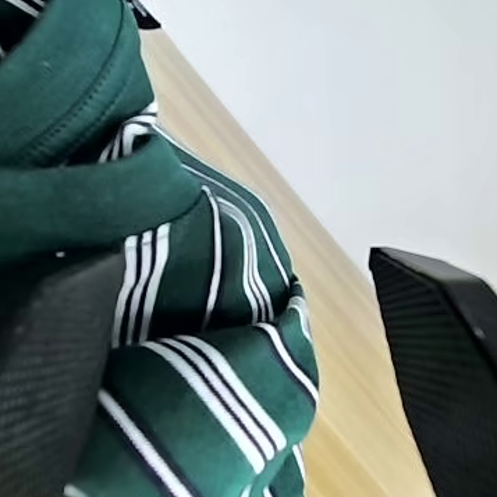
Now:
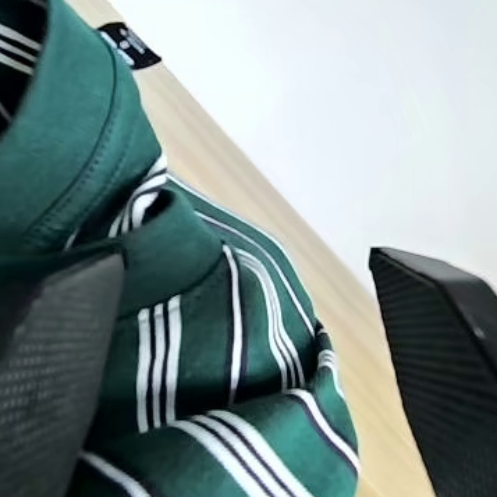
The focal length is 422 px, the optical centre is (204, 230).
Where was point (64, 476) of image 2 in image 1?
on the gripper
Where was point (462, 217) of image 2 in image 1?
[451, 215]
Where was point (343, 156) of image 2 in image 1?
[336, 149]
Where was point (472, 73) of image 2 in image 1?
[467, 71]
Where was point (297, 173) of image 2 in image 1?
[290, 164]
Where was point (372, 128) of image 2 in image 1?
[366, 123]
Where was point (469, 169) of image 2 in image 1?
[460, 167]
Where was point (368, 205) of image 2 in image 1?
[359, 199]
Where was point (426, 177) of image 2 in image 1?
[417, 173]
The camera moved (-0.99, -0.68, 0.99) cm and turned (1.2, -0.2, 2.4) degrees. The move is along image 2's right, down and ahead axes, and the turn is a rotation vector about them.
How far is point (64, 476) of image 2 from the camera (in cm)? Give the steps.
Match in image 1: it moves with the camera, so can't triangulate
Estimated depth ≈ 7.2 cm
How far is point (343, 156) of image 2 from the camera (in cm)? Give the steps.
Match in image 1: (336, 149)
Lens distortion: small
Corrected for the turn = (336, 149) rotated by (-1.2, 0.2, -2.4) degrees = (334, 153)
Parallax in x = 334 - 343 = -9 px, too small to triangulate
Estimated depth ≈ 62.8 cm
